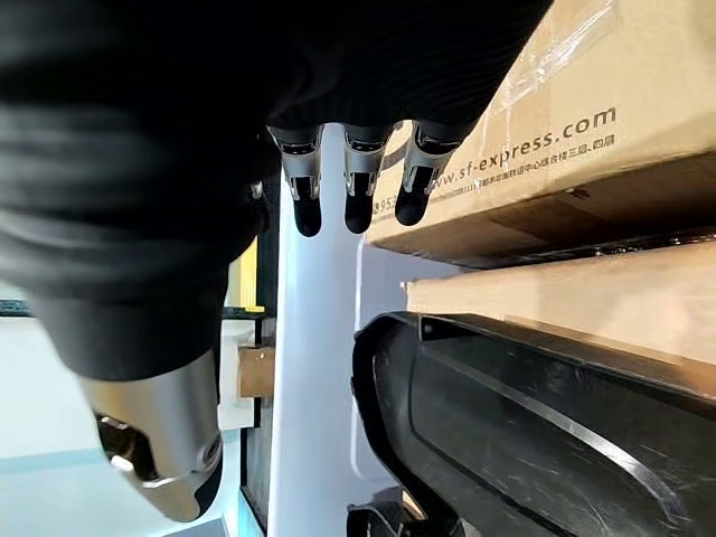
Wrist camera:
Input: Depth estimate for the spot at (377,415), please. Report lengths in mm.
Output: ~298 mm
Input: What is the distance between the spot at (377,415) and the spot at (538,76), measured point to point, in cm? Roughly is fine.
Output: ~25 cm
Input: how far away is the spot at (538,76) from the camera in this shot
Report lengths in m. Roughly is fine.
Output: ~0.16 m
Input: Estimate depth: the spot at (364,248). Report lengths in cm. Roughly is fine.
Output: ~33 cm
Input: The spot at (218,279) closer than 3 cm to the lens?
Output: no
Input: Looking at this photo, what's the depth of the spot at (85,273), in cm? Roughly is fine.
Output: ~5 cm
